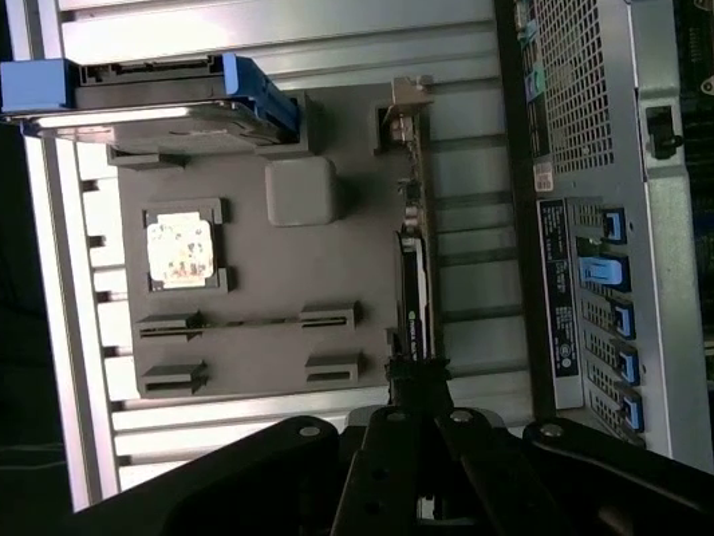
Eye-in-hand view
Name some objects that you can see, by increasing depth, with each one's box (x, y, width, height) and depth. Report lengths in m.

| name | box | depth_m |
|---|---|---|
| gray rounded square block | [265, 157, 73, 69] | 0.223 |
| square CPU chip | [143, 198, 86, 97] | 0.350 |

